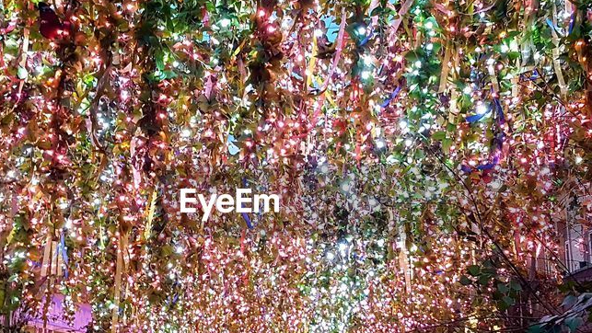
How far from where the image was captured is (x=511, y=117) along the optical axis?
7401 millimetres

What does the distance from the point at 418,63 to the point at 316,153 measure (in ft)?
23.5

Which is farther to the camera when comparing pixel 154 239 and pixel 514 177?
pixel 514 177

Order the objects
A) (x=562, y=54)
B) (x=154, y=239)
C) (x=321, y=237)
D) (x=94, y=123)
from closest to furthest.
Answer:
(x=94, y=123) → (x=562, y=54) → (x=154, y=239) → (x=321, y=237)

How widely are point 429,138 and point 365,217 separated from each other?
6614 mm

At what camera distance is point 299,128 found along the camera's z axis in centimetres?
580

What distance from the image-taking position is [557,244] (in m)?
7.96

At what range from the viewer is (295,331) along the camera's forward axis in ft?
86.7

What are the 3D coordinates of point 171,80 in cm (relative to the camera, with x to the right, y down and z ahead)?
(-61, -42, 440)

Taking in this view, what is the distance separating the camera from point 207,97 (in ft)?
13.5

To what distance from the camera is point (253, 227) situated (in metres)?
12.2

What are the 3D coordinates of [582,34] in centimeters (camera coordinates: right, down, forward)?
(110, -51, 339)

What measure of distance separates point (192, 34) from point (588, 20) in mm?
1786

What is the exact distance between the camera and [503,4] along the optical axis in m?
3.43

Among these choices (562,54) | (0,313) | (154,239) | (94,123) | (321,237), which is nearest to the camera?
(94,123)

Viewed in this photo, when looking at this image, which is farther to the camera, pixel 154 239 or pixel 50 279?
pixel 50 279

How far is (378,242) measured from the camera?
13.4 meters

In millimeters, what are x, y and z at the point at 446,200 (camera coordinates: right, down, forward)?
(1422, 325, 8316)

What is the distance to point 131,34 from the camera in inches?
145

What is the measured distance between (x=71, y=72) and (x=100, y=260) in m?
5.13

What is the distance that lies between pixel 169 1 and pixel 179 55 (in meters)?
0.23

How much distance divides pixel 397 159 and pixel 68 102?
4.14 m

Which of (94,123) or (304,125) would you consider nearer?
(94,123)
